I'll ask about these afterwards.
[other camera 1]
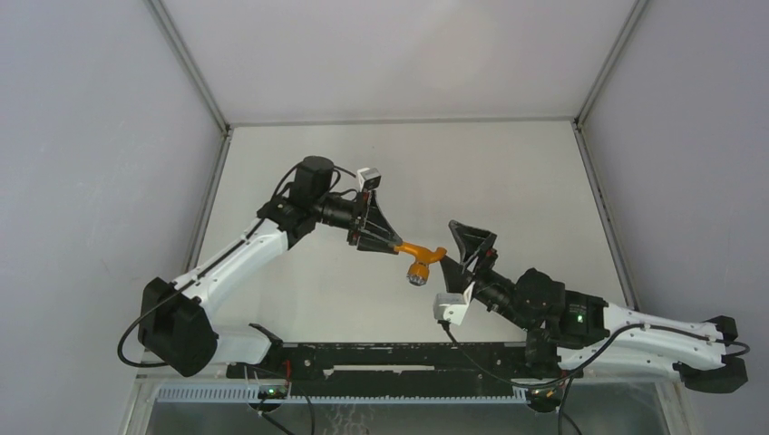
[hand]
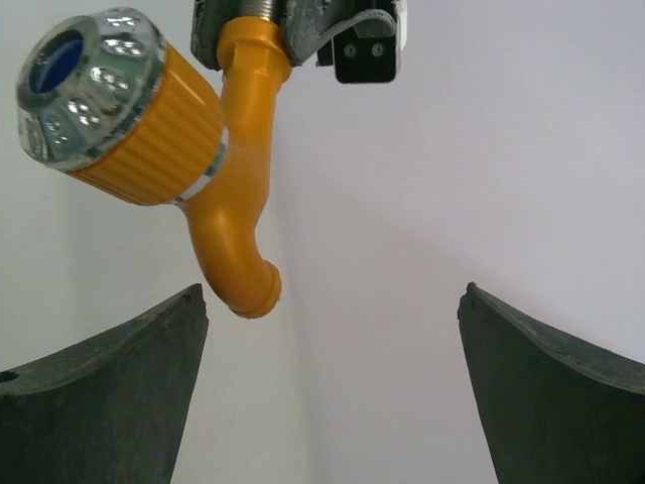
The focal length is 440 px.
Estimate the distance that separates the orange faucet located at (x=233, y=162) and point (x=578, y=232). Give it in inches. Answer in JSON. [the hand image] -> {"value_in": 27.0}
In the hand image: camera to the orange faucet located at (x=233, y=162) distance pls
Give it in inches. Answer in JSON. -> {"value_in": 5.1}
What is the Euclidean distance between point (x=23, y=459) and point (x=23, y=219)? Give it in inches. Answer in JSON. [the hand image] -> {"value_in": 13.9}
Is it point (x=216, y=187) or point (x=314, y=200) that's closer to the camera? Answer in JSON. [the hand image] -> {"value": "point (x=216, y=187)"}
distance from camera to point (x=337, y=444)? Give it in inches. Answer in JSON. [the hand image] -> {"value_in": 31.6}
